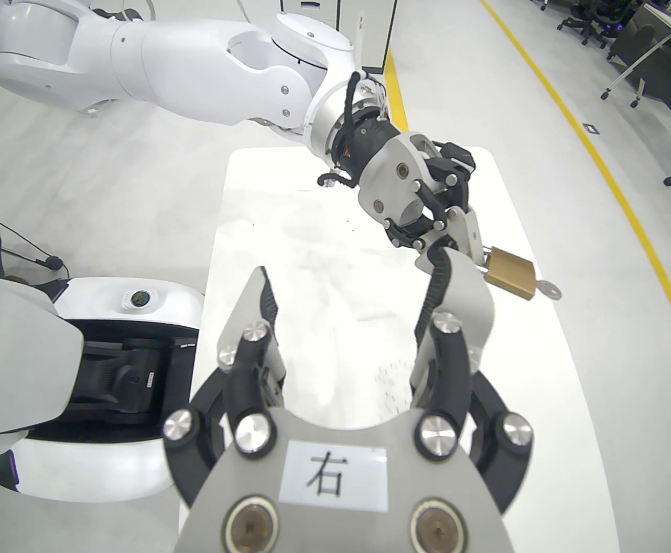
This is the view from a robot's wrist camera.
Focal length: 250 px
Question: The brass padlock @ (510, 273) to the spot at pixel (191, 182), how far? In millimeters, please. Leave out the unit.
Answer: 1688

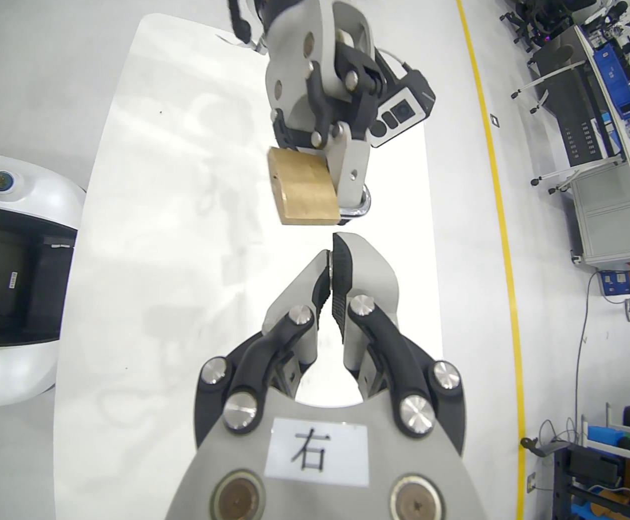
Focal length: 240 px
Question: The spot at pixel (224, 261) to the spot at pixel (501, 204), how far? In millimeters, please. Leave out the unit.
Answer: 2274

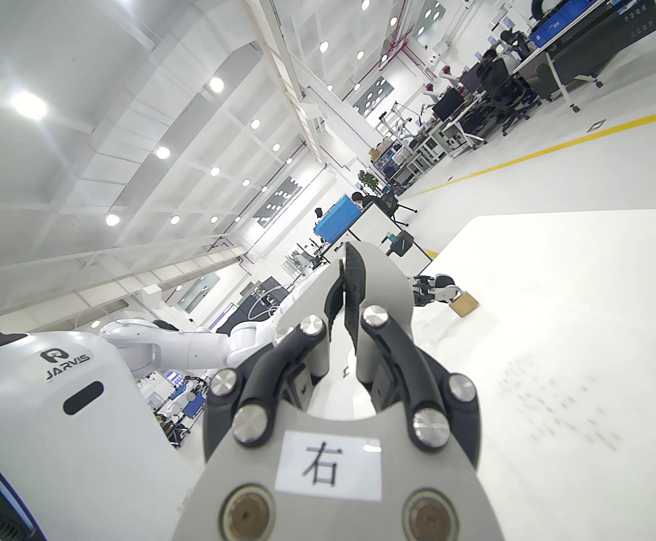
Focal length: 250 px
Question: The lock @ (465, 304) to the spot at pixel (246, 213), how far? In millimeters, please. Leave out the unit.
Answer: 6659

